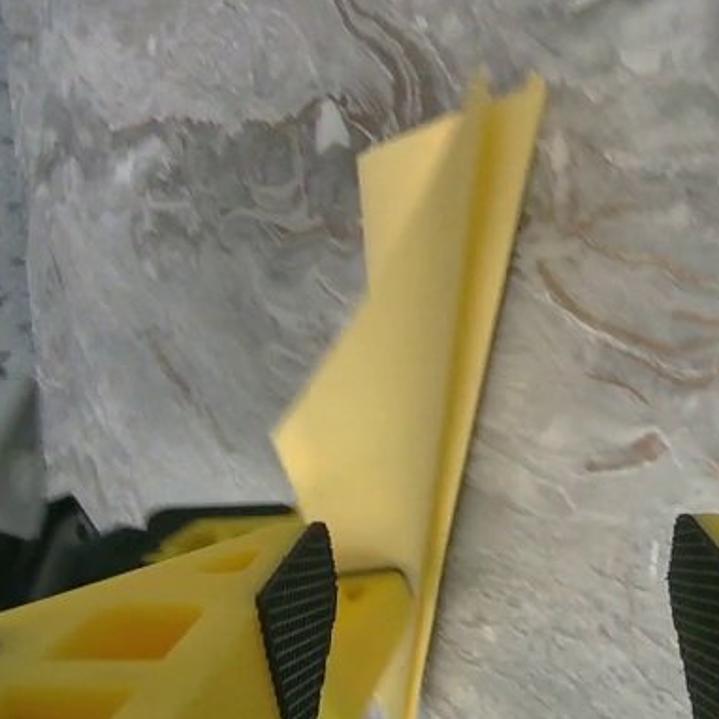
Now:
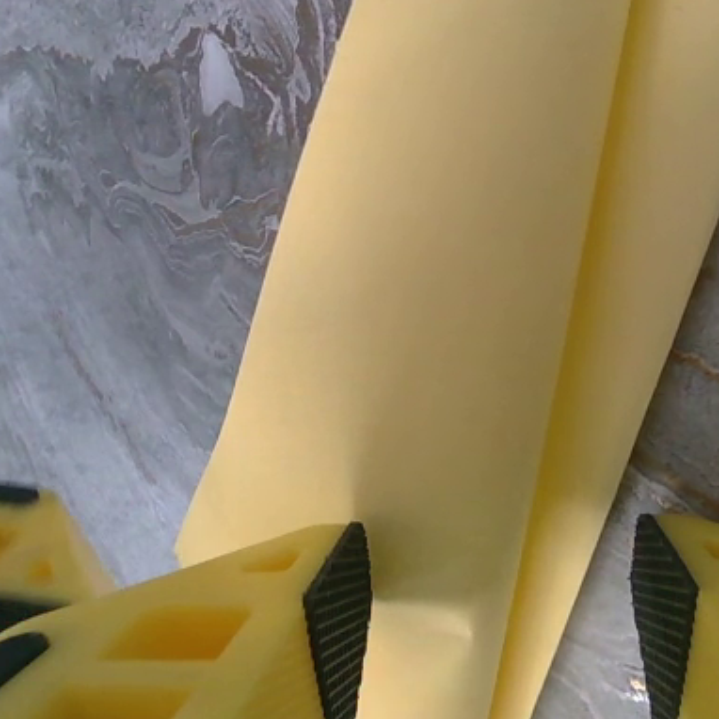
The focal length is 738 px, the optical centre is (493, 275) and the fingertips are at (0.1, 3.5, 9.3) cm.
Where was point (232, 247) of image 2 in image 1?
[330, 242]
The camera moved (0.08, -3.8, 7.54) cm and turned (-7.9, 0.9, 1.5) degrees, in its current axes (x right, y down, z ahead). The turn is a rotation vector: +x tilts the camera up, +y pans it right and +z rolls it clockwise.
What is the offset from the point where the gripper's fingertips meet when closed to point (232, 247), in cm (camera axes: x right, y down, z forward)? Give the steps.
In image 1: (330, 242)
Lens distortion: small
Without the rotation = (330, 242) rotated by (7.9, -0.9, -1.5) degrees = (313, 143)
Parallax in y = 143 - 247 = -104 px
Pixels from centre = 143 - 275 = -132 px
Depth = (focal length * move down - pixels from centre * move ahead) / parallax = (738 * (-3.8) - (-132) * 7.54) / (-104) = (-2804.4 - (-995.28)) / (-104) = -1809.12 / (-104) = 17.4 cm
Right of the camera = (x - centre x) * depth / focal length = (232 - 493) * 17.4 / 738 = -6.2 cm
Down from the camera = (y - centre y) * depth / focal length = (247 - 275) * 17.4 / 738 = -0.7 cm
Offset = (right, down, depth) - fingertips = (-6.2, -0.7, 17.4) - (0.1, 3.5, 9.3) = (-6.3, -4.2, 8.1) cm
Would closing now pinch that exact spot? no
